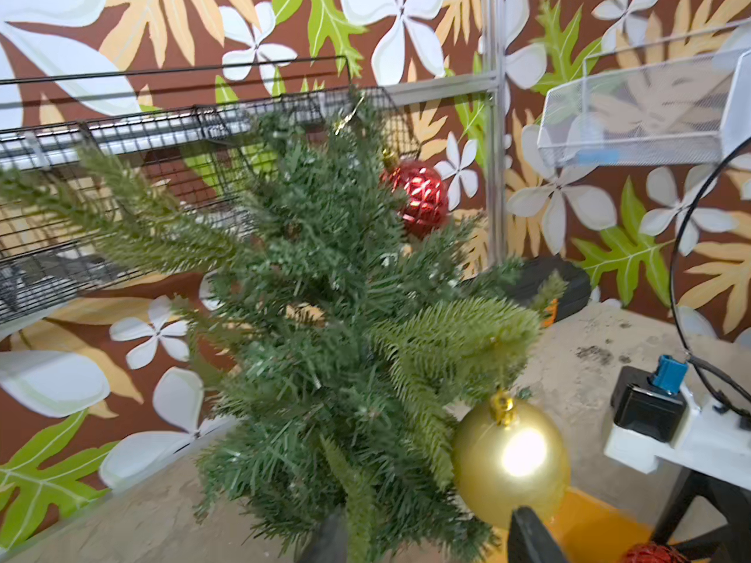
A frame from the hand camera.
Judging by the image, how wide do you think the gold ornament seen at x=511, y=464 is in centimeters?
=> 5.3 cm
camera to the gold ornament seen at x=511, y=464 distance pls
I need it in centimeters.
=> 17.2 cm
